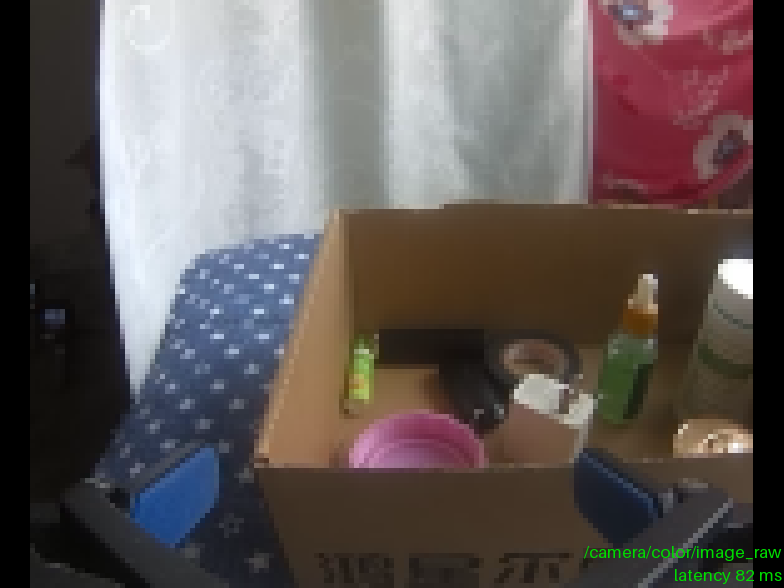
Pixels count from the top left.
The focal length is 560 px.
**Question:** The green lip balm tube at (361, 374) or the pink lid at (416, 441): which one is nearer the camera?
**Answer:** pink lid

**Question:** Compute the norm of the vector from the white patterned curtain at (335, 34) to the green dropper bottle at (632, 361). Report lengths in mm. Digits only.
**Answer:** 741

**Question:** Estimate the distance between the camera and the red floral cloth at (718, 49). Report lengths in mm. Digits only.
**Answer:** 1082

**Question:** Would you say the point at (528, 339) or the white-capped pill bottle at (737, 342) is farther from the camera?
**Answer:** point at (528, 339)

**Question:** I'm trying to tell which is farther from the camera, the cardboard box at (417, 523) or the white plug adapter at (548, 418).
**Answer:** white plug adapter

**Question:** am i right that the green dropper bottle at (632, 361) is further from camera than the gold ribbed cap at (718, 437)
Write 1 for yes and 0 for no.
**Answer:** 1

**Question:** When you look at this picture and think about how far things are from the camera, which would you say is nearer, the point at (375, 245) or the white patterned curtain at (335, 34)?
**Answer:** point at (375, 245)

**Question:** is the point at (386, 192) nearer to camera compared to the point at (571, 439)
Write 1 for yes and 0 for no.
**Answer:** 0

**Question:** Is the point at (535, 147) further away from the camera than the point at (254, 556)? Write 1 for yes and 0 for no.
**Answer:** 1

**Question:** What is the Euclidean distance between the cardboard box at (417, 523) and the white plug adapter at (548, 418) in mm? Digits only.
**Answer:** 113

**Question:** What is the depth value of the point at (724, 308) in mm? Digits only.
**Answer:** 271

